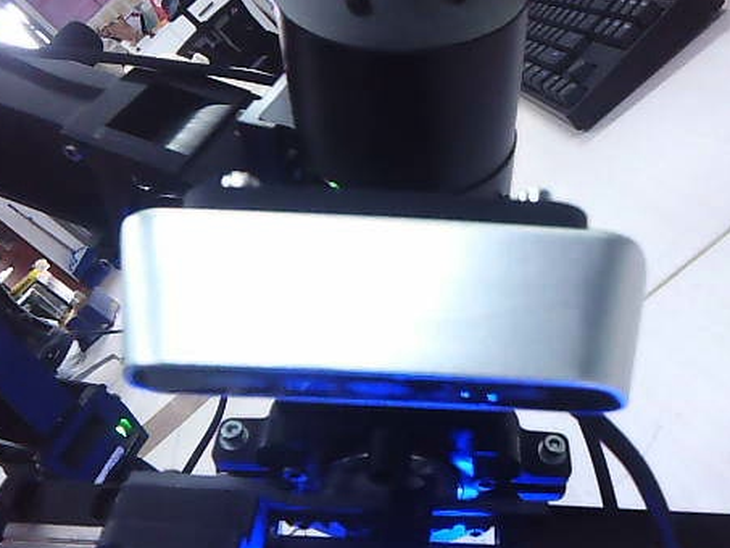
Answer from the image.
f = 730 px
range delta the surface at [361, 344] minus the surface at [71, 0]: -4889 mm
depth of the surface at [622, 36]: 533 mm
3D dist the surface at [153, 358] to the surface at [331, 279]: 25 mm
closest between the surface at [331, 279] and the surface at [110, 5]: the surface at [331, 279]
